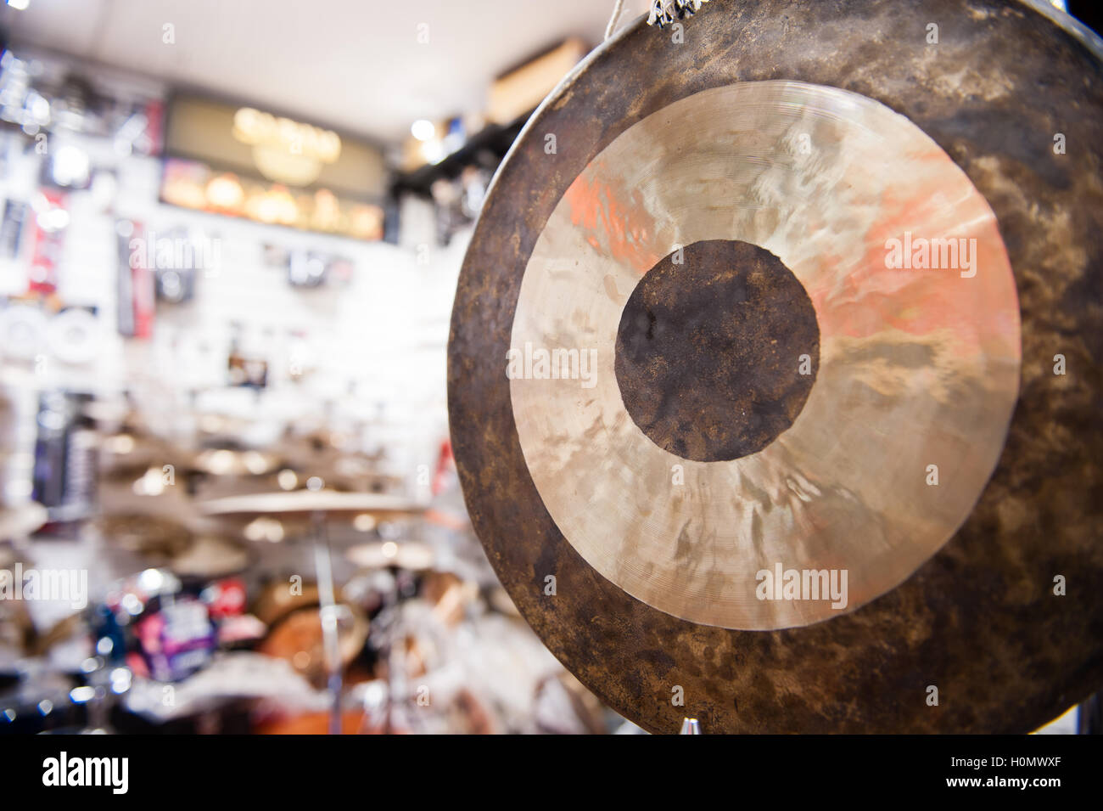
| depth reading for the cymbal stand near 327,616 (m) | 1.5 |
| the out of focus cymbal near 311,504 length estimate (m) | 0.4 |
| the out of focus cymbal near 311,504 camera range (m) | 1.5 |
